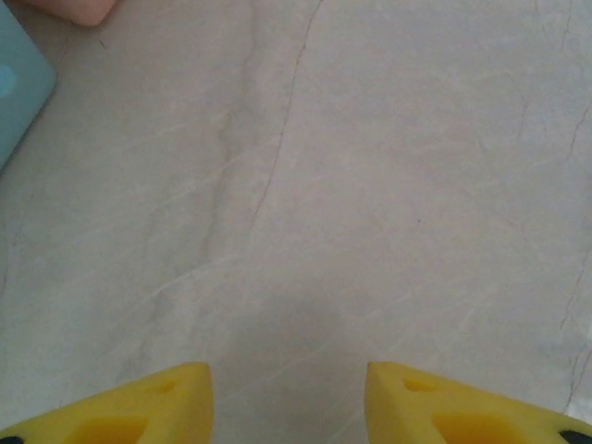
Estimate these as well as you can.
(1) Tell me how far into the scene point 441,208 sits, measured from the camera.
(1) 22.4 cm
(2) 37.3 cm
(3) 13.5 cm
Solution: 3
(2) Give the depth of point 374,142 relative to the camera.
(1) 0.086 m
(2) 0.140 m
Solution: 2
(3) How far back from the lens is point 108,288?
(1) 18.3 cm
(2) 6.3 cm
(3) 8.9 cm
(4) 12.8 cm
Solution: 4
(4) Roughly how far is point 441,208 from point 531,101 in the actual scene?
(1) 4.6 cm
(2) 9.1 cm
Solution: 1
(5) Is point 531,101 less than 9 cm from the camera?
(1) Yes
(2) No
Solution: 2
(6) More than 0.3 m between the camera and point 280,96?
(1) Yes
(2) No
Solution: 2
